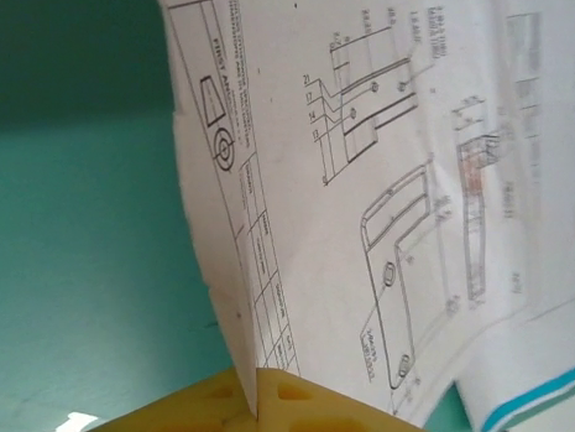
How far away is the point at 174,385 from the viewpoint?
0.574ft

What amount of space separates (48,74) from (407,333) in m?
0.161

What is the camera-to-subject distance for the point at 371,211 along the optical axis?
0.183 metres

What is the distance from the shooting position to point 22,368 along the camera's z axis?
15.0cm

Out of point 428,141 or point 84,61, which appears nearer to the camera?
point 84,61

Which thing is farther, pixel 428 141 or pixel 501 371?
pixel 501 371

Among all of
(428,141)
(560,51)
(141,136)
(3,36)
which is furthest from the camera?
(560,51)

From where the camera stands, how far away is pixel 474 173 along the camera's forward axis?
0.216 m

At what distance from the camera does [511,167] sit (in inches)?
8.98

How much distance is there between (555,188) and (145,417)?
23.9 cm

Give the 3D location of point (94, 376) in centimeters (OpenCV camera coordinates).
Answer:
(-6.6, 5.5, 16.1)

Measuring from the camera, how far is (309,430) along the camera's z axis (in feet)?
0.236

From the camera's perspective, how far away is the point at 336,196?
0.554 feet

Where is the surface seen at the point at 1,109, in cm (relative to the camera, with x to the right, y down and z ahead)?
(-8.3, -3.1, 13.4)

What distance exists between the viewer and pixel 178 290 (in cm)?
17.0

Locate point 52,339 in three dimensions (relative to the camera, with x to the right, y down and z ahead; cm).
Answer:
(-7.6, 4.0, 15.2)

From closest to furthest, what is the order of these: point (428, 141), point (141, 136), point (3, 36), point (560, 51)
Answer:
1. point (3, 36)
2. point (141, 136)
3. point (428, 141)
4. point (560, 51)

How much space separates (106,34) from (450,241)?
0.159 metres

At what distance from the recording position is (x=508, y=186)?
0.230 m

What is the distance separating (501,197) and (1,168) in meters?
0.202

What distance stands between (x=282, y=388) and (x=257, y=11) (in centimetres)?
10.3

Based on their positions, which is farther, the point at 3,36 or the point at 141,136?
the point at 141,136

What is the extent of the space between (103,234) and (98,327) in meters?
0.032
